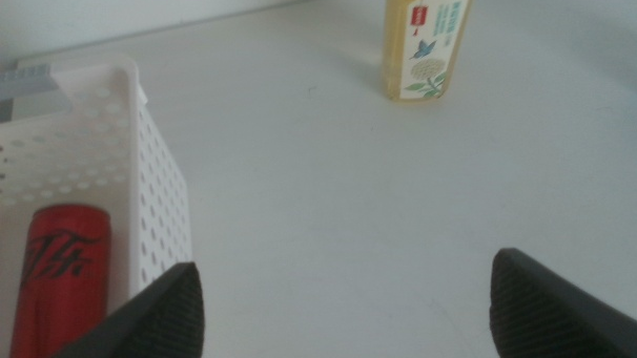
Is the red can found on the right side of the jaws from the camera's view?
Answer:
no
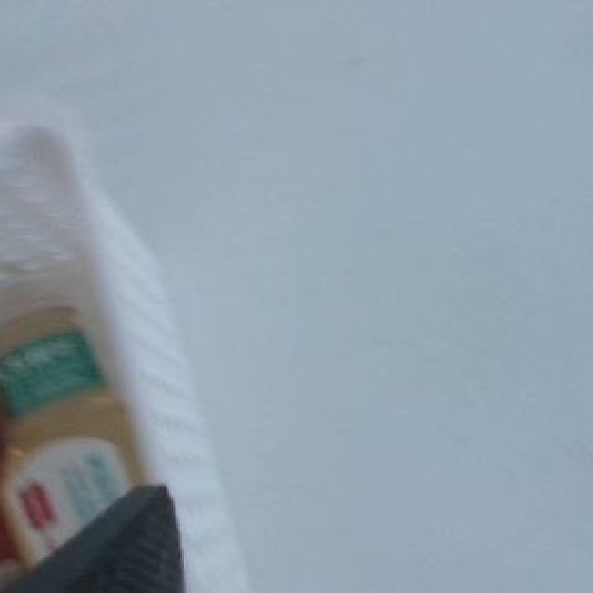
Is the dustbin @ column 139, row 364 found on the right side of the jaws from the camera's view?
Answer:
no
